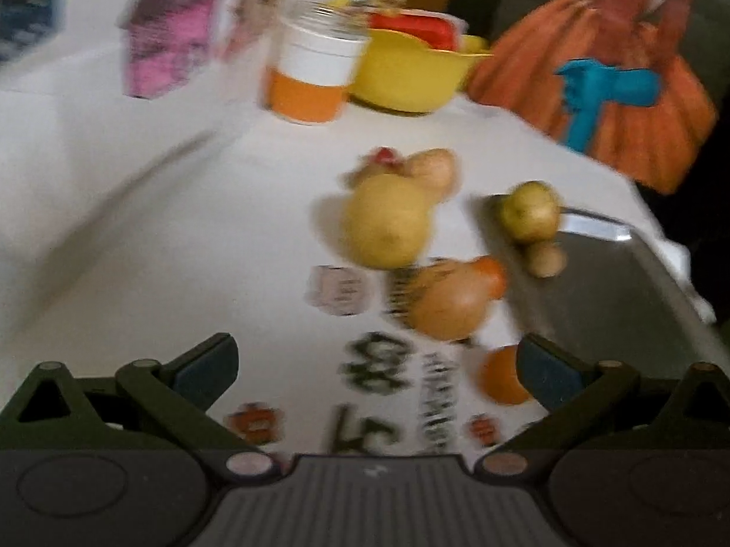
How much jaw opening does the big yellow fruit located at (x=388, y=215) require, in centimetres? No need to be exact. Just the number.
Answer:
5
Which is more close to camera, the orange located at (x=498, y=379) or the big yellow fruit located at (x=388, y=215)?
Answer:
orange
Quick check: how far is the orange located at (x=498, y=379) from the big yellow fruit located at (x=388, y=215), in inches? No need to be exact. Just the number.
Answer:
4
